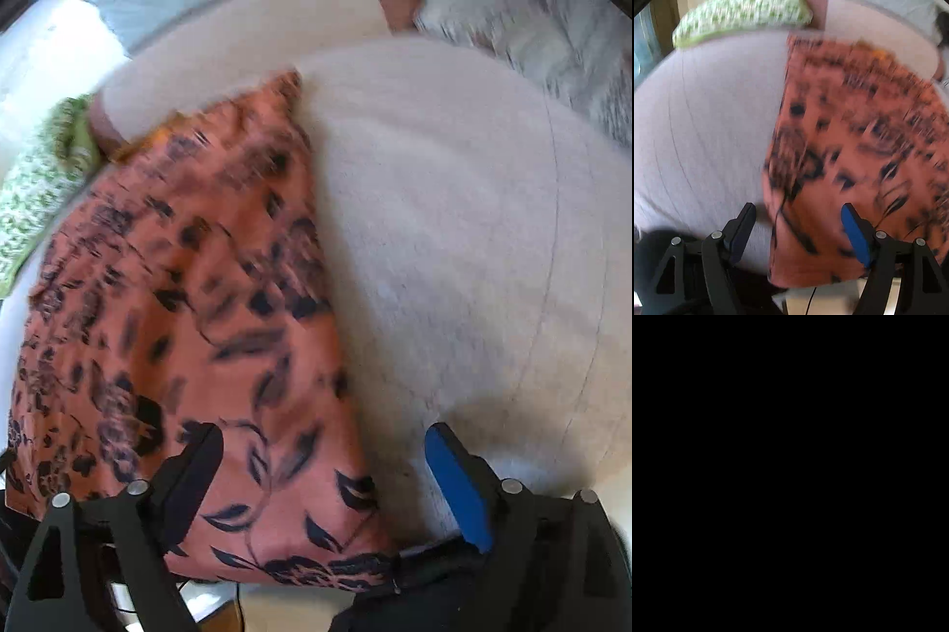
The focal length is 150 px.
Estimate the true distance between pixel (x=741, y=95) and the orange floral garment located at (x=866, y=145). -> about 164 millimetres
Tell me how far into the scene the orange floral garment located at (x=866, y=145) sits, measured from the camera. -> about 143 millimetres
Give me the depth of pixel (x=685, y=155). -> about 132 millimetres
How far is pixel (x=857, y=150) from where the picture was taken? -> about 139 millimetres
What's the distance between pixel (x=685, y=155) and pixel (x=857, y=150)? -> about 182 millimetres
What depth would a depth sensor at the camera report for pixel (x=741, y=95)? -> about 177 millimetres
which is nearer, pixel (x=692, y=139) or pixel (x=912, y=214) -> pixel (x=912, y=214)
